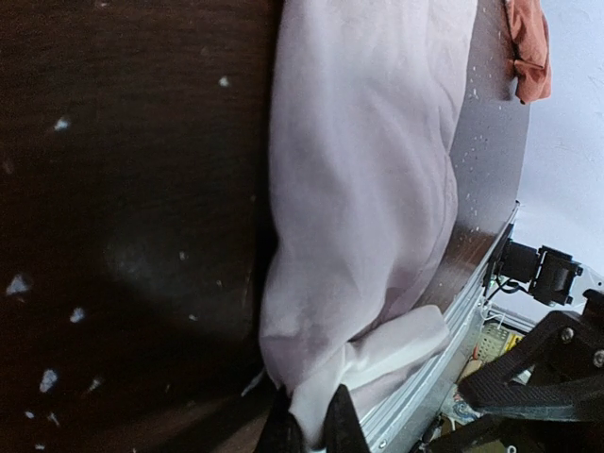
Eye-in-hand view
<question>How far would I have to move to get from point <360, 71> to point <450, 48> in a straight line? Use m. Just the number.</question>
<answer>0.075</answer>
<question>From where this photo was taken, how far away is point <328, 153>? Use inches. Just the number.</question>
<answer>2.7</answer>
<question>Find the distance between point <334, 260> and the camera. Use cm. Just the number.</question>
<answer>7.8</answer>
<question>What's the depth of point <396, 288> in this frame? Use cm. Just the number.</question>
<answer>11.4</answer>
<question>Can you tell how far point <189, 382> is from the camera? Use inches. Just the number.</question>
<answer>2.7</answer>
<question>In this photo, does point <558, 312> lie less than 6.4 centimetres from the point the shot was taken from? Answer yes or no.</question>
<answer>No.</answer>
